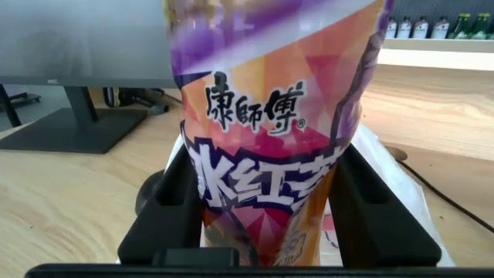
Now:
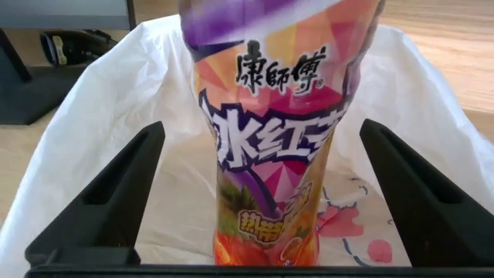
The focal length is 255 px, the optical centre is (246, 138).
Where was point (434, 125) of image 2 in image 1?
[368, 160]
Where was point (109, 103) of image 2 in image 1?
hidden
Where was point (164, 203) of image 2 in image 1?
hidden
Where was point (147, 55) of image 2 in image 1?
hidden
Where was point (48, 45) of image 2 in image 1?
[107, 92]
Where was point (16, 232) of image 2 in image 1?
hidden
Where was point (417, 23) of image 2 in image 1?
[382, 87]
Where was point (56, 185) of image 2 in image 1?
hidden
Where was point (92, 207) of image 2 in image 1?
on the gripper
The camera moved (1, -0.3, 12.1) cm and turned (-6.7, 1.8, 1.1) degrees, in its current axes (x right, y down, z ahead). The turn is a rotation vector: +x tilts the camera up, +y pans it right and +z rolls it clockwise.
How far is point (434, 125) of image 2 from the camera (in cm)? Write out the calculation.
In image 1: (368, 160)
Lens distortion: small
Corrected for the turn = (368, 160) rotated by (6.7, -1.8, -1.1) degrees = (358, 128)
Parallax in x = 358 - 434 = -76 px
Pixels from centre = 358 - 246 = 112 px
Depth = (focal length * move right - pixels from centre * move ahead) / parallax = (255 * 1 - 112 * 12.1) / (-76) = (255 - 1355.2) / (-76) = -1100.2 / (-76) = 14.5 cm
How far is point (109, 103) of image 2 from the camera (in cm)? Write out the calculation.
In image 1: hidden, so can't triangulate
Depth ~ 14.6 cm
